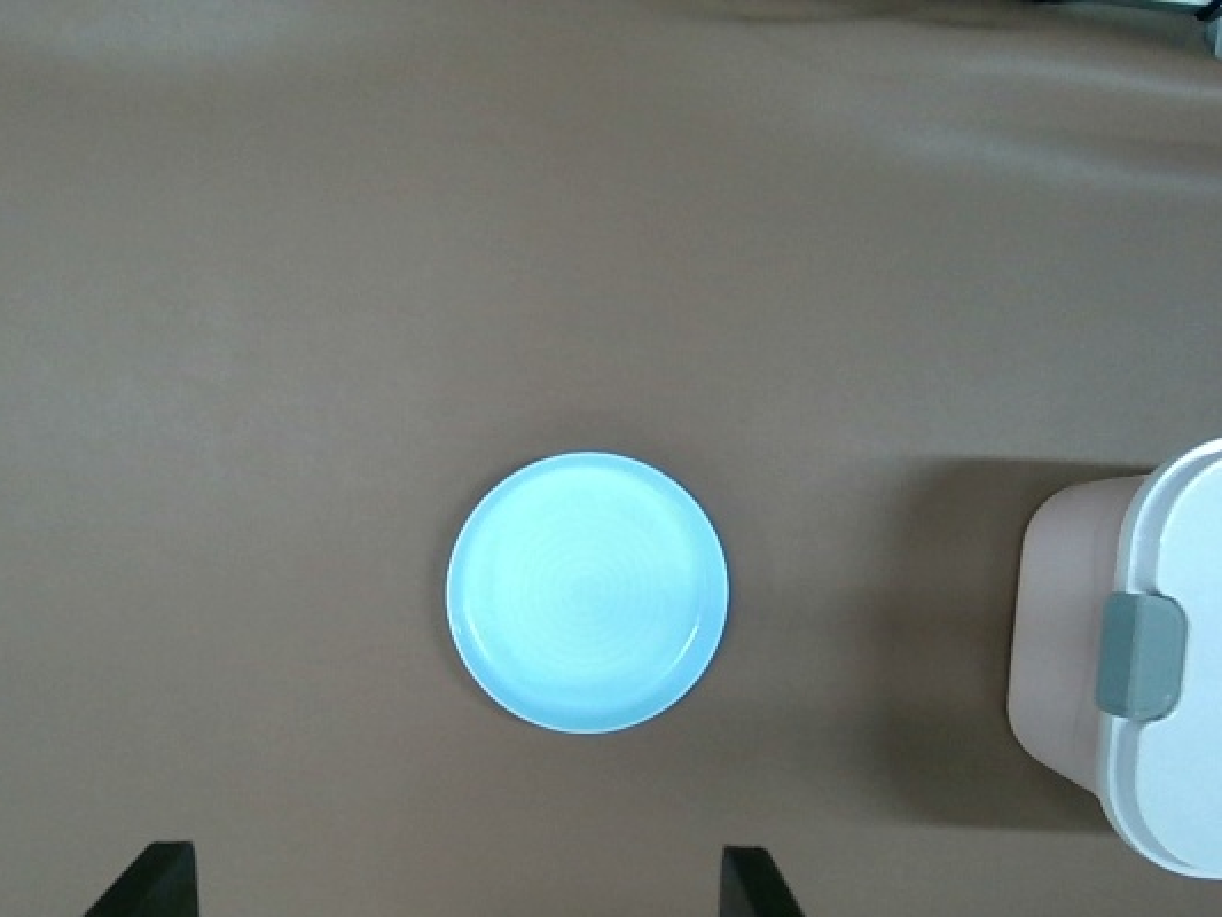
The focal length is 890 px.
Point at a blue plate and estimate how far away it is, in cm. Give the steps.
Position in the image: (588, 592)
Edges: (445, 592), (727, 592)
Size in pixels = 727 - 445 = 282 px
Physical size ≈ 18.7 cm
Depth = focal length * physical size / size in pixels = 890 * 18.7 / 282 = 59.0 cm
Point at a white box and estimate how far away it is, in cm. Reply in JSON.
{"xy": [1184, 688], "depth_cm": 46.1}
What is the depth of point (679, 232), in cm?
59.0
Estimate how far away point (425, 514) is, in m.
0.596
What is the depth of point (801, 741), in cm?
61.6
